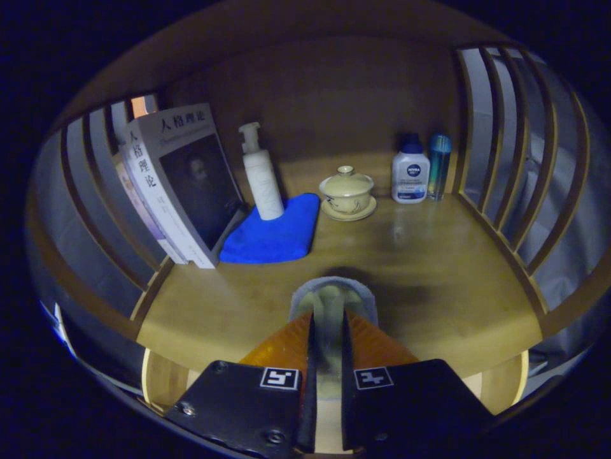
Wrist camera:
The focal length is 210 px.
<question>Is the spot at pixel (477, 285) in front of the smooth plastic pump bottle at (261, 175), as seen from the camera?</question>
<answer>yep</answer>
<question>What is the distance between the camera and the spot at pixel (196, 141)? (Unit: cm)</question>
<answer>25.1 cm</answer>
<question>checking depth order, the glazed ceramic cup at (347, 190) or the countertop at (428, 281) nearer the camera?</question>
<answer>the countertop</answer>
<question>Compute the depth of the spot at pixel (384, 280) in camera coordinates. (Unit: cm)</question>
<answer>21.2 cm</answer>
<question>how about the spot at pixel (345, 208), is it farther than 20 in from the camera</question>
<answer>nope</answer>
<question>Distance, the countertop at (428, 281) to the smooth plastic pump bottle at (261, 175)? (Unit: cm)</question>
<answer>28.7 cm</answer>
